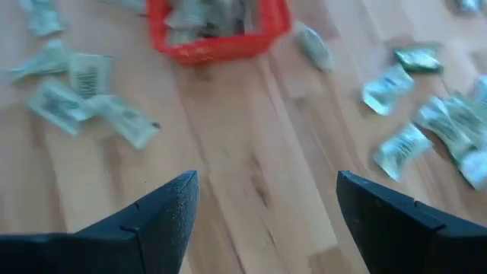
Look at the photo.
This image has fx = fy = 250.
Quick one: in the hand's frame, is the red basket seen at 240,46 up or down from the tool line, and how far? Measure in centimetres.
5.5 centimetres up
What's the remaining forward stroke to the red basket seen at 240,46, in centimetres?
13.6 centimetres
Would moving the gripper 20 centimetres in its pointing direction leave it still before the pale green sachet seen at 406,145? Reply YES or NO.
NO
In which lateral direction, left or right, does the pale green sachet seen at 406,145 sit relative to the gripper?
right
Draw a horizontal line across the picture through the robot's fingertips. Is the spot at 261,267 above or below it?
below
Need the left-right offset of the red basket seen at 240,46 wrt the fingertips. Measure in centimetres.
1.6 centimetres left
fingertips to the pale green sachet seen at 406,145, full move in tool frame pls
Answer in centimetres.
14.8 centimetres right, 3.8 centimetres down, 13.1 centimetres forward
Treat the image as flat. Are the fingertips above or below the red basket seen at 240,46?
below
